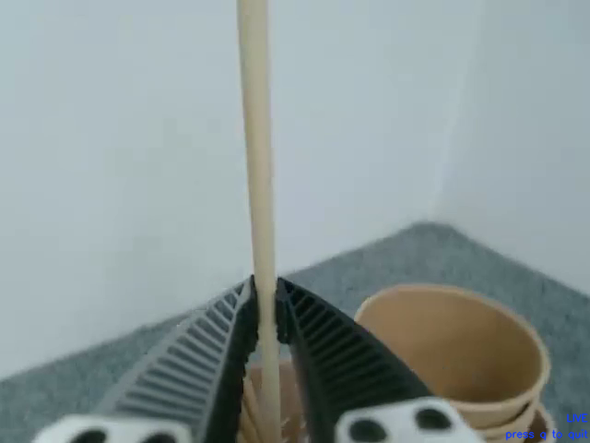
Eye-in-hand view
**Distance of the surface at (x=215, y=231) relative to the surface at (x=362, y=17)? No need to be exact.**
295 mm

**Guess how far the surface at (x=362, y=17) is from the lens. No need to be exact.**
Roughly 479 mm from the viewpoint.

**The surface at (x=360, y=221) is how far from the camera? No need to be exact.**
Approximately 624 mm.

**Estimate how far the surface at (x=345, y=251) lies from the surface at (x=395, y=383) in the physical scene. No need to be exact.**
About 539 mm.

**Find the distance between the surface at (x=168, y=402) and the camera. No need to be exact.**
Roughly 81 mm from the viewpoint.

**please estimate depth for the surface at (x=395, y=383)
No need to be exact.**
Estimated at 85 mm.

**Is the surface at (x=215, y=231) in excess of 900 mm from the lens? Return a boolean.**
False

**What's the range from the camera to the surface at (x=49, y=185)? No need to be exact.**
Estimated at 337 mm.

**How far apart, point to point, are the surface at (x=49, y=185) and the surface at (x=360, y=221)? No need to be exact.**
I'd say 415 mm.

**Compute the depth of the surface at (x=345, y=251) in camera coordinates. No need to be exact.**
The depth is 621 mm.

